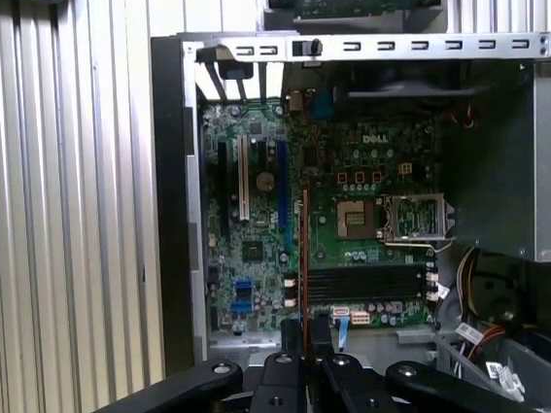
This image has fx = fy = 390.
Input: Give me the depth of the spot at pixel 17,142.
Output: Maybe 16.3 inches.
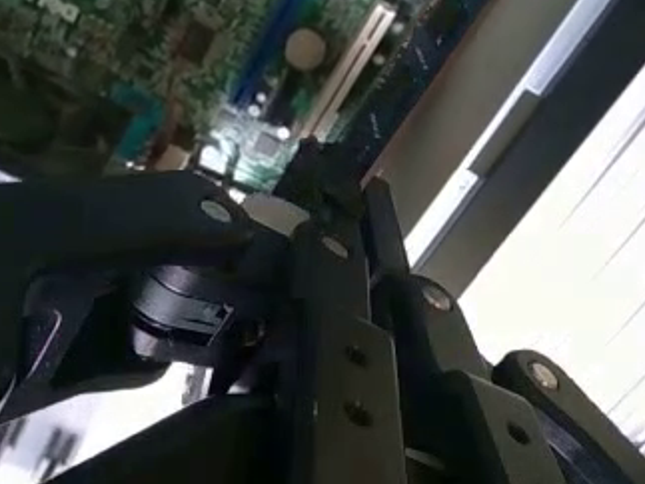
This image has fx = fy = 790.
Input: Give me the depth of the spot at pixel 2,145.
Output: Maybe 11.0 inches.
